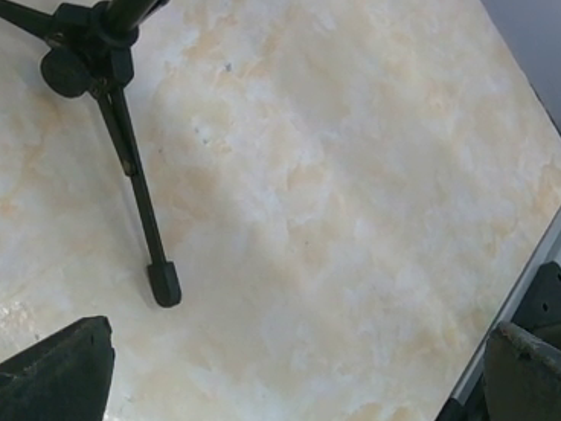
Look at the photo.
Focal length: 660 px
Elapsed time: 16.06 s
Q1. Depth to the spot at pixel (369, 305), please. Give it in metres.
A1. approximately 0.405 m

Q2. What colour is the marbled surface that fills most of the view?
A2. It is a pale cream with light orange-beige patches.

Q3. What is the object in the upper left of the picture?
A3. Part of a tripod or stand

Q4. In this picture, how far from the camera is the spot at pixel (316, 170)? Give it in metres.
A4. approximately 0.412 m

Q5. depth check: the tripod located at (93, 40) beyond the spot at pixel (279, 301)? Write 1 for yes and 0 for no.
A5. 0

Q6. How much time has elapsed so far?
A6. 16.06 s

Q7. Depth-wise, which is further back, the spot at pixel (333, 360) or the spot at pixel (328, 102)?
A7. the spot at pixel (328, 102)

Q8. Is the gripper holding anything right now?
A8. No, the gripper doesn't appear to be holding anything.

